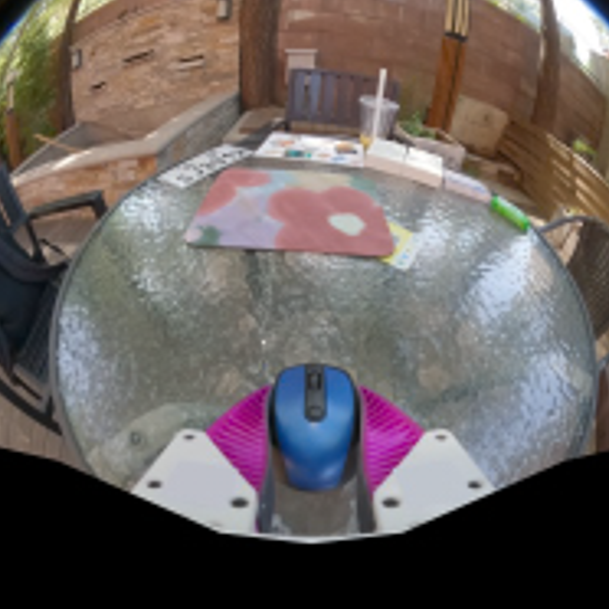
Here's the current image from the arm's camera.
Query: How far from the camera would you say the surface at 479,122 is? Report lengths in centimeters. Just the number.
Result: 242.7
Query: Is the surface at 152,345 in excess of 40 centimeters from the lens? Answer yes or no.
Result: no
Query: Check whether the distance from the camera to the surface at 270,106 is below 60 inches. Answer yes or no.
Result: no
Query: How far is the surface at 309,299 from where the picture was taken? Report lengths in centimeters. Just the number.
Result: 27.8
